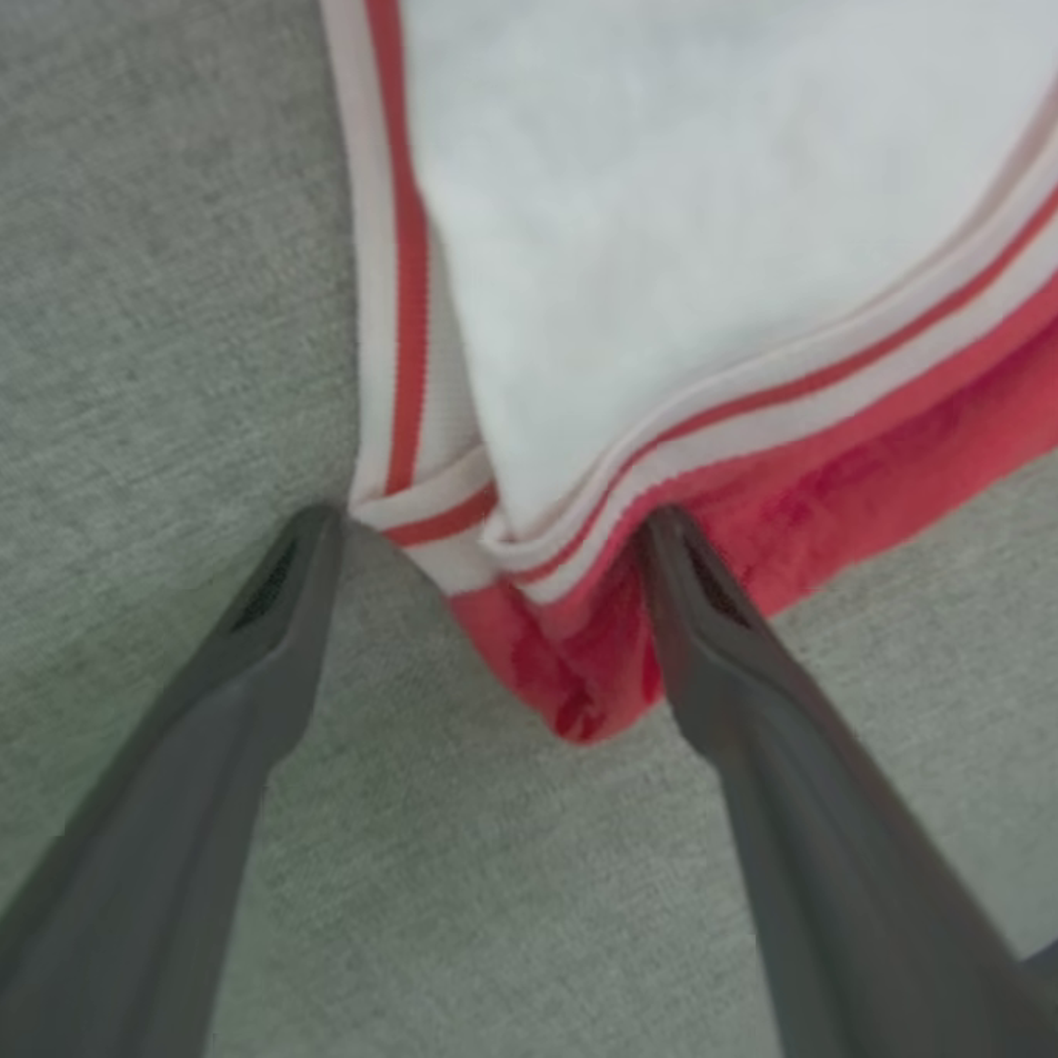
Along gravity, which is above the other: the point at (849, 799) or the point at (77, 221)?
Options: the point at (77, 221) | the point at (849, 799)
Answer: the point at (849, 799)
